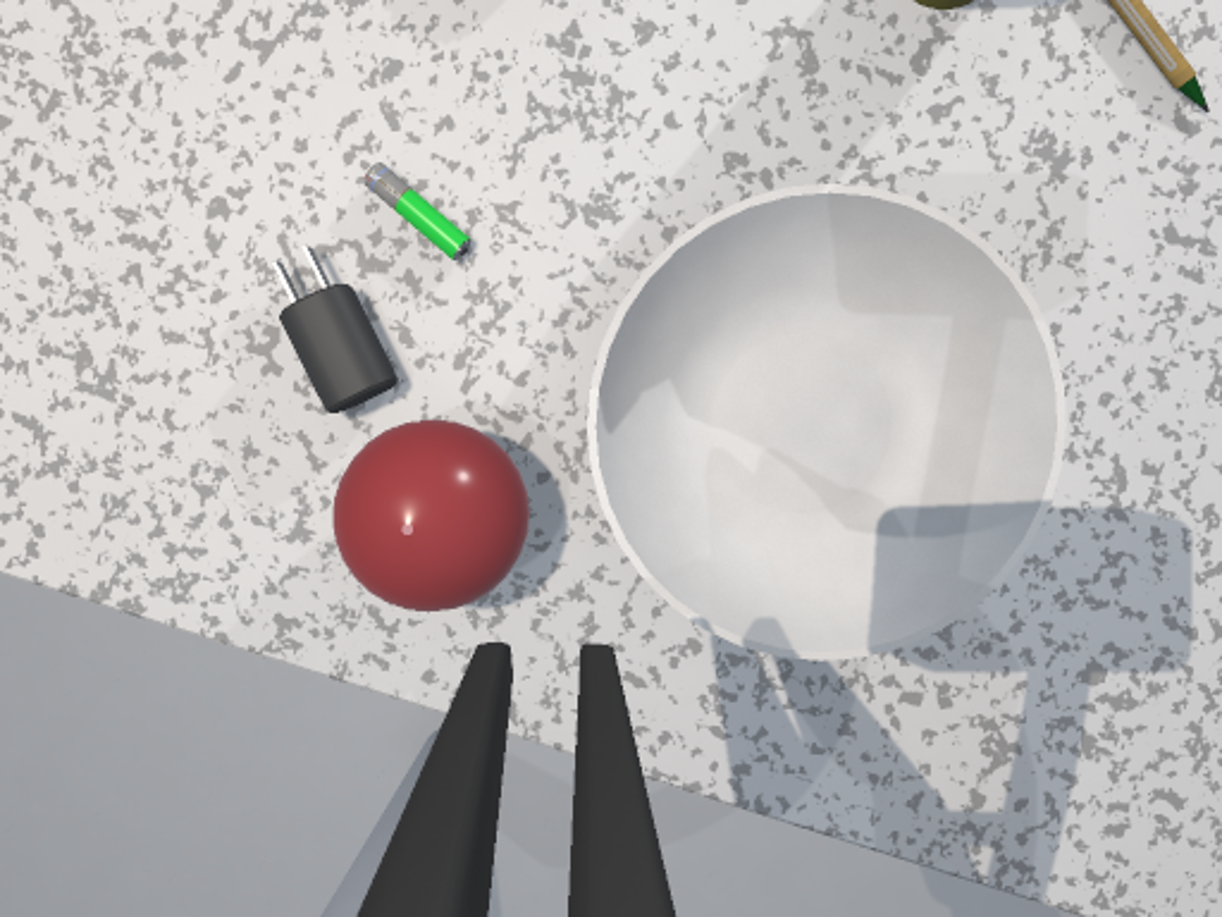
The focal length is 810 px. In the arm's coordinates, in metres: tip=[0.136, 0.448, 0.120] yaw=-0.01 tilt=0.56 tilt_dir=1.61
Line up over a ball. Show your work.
Ball: pixel (430, 514)
Where the gripper would land: (590, 522)
Gap right in the image ≈ -0.047 m
Gap up in the image ≈ 0.012 m
Image right, in the arm's axes = (cos(yaw), sin(yaw)) = (cos(-0.01), sin(-0.01)) = (1.000, -0.010)
Image up, in the arm's axes = (-sin(yaw), cos(yaw)) = (0.010, 1.000)
Move = gap right * image right + gap up * image up = -0.047 * (1.000, -0.010) + 0.012 * (0.010, 1.000) = (-0.047, 0.012) m
New position = tip + move = (0.136, 0.448) + (-0.047, 0.012) = (0.089, 0.460) m
Distance to move = sqrt((-0.047)^2 + 0.012^2) = 0.049 m
Lined up before moving (within 0.02 m)? 0.049 >= 0.02, so no
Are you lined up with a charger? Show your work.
Charger: pixel (335, 342)
Where the gripper would land: (590, 522)
Gap right in the image ≈ -0.092 m
Gap up in the image ≈ 0.067 m
Image right, in the arm's axes = (cos(yaw), sin(yaw)) = (cos(-0.01), sin(-0.01)) = (1.000, -0.010)
Image up, in the arm's axes = (-sin(yaw), cos(yaw)) = (0.010, 1.000)
Move = gap right * image right + gap up * image up = -0.092 * (1.000, -0.010) + 0.067 * (0.010, 1.000) = (-0.091, 0.068) m
New position = tip + move = (0.136, 0.448) + (-0.091, 0.068) = (0.045, 0.516) m
Distance to move = sqrt((-0.091)^2 + 0.068^2) = 0.114 m
Lined up (within 0.02 m)? 0.114 >= 0.02, so no
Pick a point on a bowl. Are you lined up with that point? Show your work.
Bowl: pixel (826, 421)
Where the gripper would land: (590, 522)
Gap right in the image ≈ 0.090 m
Gap up in the image ≈ 0.041 m
Image right, in the arm's axes = (cos(yaw), sin(yaw)) = (cos(-0.01), sin(-0.01)) = (1.000, -0.010)
Image up, in the arm's axes = (-sin(yaw), cos(yaw)) = (0.010, 1.000)
Move = gap right * image right + gap up * image up = 0.090 * (1.000, -0.010) + 0.041 * (0.010, 1.000) = (0.090, 0.040) m
New position = tip + move = (0.136, 0.448) + (0.090, 0.040) = (0.226, 0.488) m
Distance to move = sqrt(0.090^2 + 0.040^2) = 0.098 m
Lined up (within 0.02 m)? 0.098 >= 0.02, so no
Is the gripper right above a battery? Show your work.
Battery: pixel (416, 211)
Where the gripper would land: (590, 522)
Gap right in the image ≈ -0.065 m
Gap up in the image ≈ 0.116 m
Image right, in the arm's axes = (cos(yaw), sin(yaw)) = (cos(-0.01), sin(-0.01)) = (1.000, -0.010)
Image up, in the arm's axes = (-sin(yaw), cos(yaw)) = (0.010, 1.000)
Move = gap right * image right + gap up * image up = -0.065 * (1.000, -0.010) + 0.116 * (0.010, 1.000) = (-0.064, 0.117) m
New position = tip + move = (0.136, 0.448) + (-0.064, 0.117) = (0.072, 0.565) m
Distance to move = sqrt((-0.064)^2 + 0.117^2) = 0.133 m
Lined up (within 0.02 m)? 0.133 >= 0.02, so no
